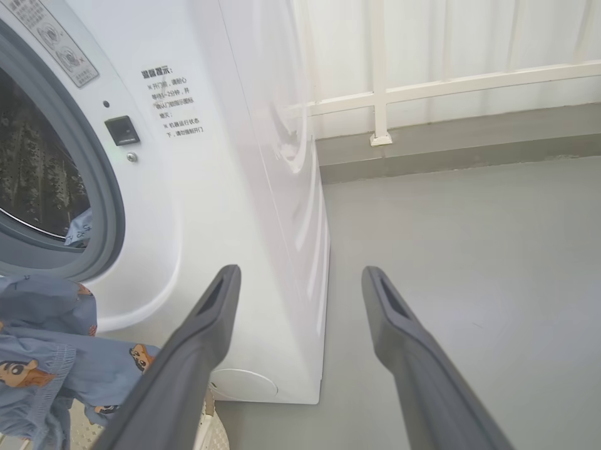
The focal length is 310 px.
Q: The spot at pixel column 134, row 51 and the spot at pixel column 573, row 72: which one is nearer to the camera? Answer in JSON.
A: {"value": "spot at pixel column 134, row 51"}
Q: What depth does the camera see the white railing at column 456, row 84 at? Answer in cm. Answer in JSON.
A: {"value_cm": 87.4}
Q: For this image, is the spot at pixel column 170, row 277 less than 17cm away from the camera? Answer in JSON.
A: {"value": false}
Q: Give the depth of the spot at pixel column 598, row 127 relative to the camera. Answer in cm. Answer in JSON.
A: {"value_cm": 82.9}
